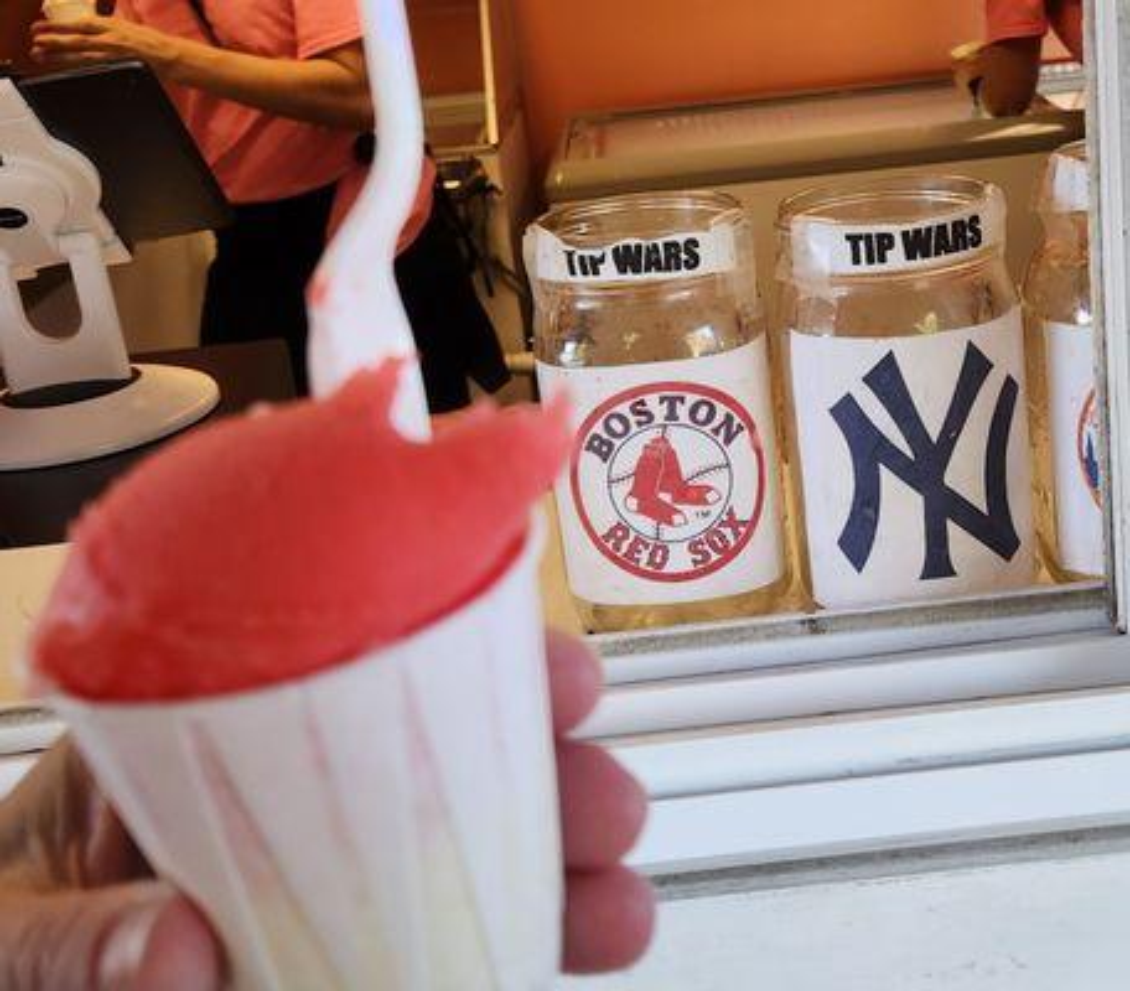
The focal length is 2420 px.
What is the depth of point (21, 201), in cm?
203.1
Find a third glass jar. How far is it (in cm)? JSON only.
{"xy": [1064, 375], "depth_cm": 139.5}
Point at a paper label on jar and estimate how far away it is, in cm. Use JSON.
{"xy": [915, 464], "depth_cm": 139.0}
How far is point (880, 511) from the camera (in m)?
1.397
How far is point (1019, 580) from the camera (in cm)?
142.5
